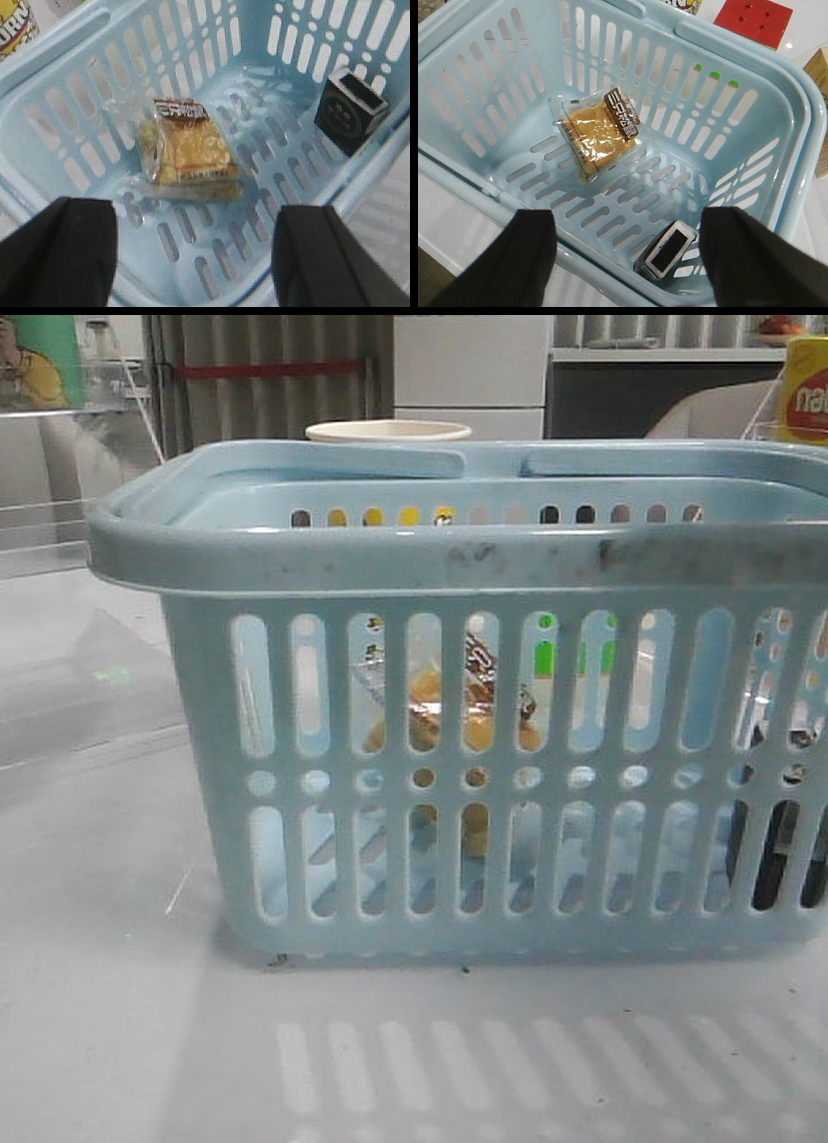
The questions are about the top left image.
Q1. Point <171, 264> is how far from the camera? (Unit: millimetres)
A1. ~437 millimetres

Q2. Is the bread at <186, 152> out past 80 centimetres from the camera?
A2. No

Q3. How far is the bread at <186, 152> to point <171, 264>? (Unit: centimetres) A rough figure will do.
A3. ~10 centimetres

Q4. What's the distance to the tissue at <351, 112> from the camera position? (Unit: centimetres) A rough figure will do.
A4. ~42 centimetres

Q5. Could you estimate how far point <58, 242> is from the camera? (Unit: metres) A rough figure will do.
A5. ~0.10 metres

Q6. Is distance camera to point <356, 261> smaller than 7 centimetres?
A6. No

